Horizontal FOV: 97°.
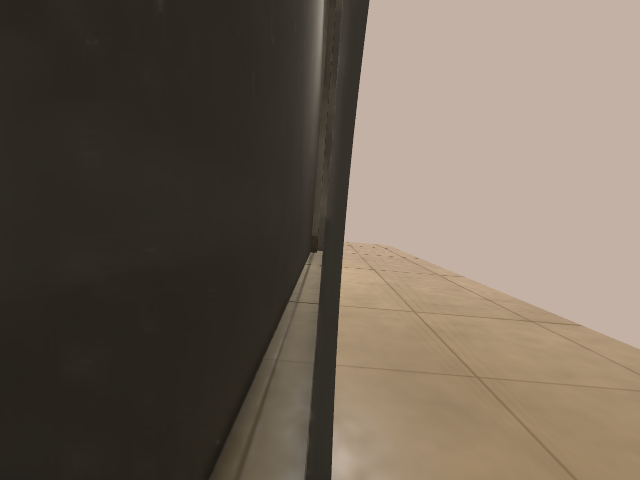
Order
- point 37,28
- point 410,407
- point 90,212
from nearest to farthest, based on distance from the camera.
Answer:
point 37,28
point 90,212
point 410,407

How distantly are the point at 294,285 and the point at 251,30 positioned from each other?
0.88m

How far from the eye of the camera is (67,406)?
0.376 ft

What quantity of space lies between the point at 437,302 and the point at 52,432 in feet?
3.59

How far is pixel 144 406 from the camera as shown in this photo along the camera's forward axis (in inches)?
6.60

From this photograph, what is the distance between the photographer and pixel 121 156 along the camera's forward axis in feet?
0.44

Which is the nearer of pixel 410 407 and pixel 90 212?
pixel 90 212

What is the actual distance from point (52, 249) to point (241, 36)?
0.28 m

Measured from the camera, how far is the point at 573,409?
457 mm

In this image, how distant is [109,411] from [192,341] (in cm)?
8.7

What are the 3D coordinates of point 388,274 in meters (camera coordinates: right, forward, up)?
(0.377, 1.549, -0.190)

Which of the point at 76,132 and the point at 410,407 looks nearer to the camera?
the point at 76,132

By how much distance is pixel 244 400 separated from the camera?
41.5 centimetres

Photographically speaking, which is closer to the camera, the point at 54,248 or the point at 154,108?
the point at 54,248

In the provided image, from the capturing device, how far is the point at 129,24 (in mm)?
132

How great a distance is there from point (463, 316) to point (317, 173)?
1.61 meters

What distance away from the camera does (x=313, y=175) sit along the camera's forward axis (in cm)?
182.1

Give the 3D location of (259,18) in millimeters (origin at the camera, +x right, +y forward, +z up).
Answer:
(-73, 340, 268)

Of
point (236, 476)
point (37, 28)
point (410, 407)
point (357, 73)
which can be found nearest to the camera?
point (357, 73)

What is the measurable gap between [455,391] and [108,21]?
599 mm

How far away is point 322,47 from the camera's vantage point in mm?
1694

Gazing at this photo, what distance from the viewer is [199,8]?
0.20 m

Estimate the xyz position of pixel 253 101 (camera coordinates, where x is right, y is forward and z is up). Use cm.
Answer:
(-8.1, 34.3, 16.9)
